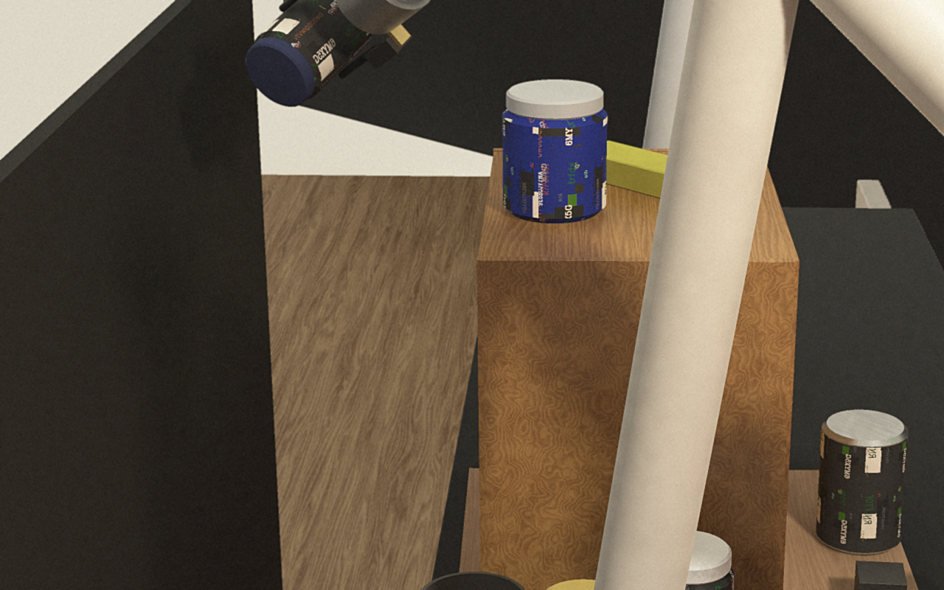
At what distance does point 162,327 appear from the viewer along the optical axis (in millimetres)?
2083

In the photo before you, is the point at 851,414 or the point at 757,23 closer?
the point at 757,23

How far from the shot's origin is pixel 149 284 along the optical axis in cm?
202.0

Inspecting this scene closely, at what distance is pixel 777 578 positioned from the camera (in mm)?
1521

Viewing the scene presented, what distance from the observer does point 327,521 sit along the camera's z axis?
12.568 ft

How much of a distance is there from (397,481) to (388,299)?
1.117 metres

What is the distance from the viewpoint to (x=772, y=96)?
3.521ft

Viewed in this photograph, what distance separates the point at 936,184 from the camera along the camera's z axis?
201.64 inches

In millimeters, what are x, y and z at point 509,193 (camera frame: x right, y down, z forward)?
(30, -82, 1536)

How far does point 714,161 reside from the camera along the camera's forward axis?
108.0cm

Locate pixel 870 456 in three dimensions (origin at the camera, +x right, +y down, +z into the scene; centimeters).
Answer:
(33.9, 13.7, 162.5)

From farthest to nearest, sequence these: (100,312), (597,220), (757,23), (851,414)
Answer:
(100,312)
(851,414)
(597,220)
(757,23)

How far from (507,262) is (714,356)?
33.5 centimetres

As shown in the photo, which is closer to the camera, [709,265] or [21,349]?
[709,265]

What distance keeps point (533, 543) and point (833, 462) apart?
0.294 metres

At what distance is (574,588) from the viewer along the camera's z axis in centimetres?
142.1

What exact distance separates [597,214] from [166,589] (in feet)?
2.685
